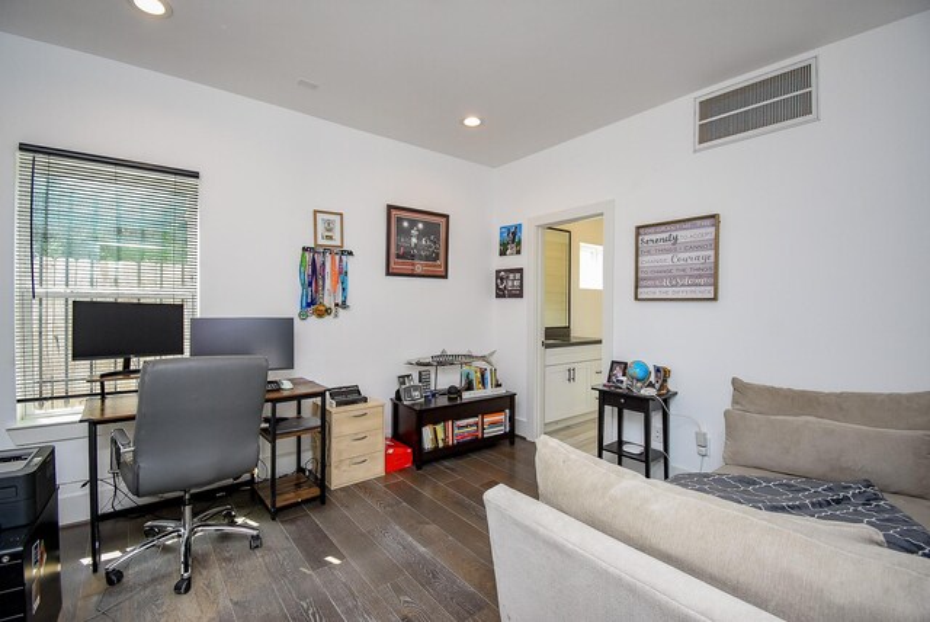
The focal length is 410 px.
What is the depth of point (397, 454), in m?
3.300
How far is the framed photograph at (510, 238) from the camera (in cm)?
423.4
